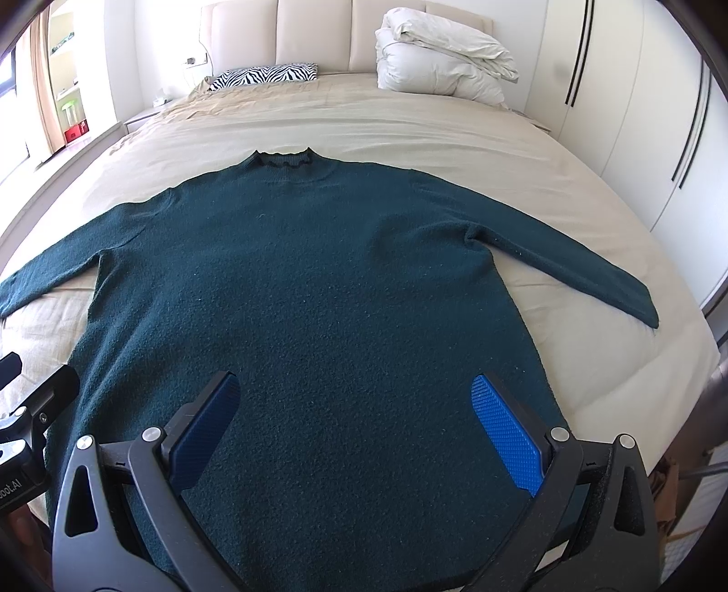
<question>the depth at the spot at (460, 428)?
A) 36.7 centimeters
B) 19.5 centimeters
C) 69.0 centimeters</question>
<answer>B</answer>
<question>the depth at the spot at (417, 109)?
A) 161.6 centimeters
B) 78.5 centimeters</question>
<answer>B</answer>
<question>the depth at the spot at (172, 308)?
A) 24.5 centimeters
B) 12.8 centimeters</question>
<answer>A</answer>
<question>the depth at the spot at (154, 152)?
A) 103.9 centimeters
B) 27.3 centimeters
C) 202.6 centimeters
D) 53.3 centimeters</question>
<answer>D</answer>
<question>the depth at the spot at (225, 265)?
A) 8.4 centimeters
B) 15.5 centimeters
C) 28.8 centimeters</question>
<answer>C</answer>
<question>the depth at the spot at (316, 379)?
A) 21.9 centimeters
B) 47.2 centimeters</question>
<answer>A</answer>
